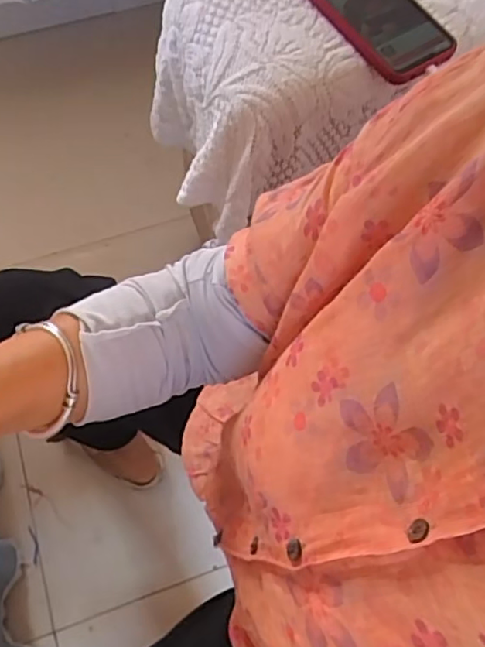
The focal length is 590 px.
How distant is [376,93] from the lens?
0.571 meters

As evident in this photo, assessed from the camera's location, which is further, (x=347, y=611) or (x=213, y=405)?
(x=213, y=405)

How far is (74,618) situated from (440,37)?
875 mm

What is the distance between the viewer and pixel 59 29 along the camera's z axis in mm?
1319

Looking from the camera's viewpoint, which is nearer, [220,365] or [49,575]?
[220,365]

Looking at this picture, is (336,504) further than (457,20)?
No

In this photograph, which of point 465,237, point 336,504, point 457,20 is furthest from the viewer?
point 457,20

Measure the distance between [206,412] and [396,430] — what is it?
27.3cm

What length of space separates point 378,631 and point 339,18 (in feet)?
1.707

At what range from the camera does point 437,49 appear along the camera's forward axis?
545 millimetres

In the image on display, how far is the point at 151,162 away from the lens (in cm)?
122.7

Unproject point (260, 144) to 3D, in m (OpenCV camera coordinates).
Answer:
(0.017, -0.174, 0.563)

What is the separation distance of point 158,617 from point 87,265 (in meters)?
0.617

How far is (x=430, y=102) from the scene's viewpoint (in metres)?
0.254

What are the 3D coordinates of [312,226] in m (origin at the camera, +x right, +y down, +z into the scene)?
(0.035, -0.049, 0.295)

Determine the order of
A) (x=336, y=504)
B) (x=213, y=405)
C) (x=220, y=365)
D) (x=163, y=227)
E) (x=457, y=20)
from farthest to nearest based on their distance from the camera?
1. (x=163, y=227)
2. (x=457, y=20)
3. (x=213, y=405)
4. (x=220, y=365)
5. (x=336, y=504)

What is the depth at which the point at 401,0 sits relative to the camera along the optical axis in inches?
22.39

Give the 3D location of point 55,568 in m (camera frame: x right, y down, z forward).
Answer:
(-0.277, 0.361, 0.885)

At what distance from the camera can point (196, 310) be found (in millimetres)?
365

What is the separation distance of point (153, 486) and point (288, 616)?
0.666 m

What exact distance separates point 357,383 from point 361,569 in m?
0.076

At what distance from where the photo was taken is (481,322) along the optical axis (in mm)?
217

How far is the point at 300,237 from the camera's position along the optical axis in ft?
0.987
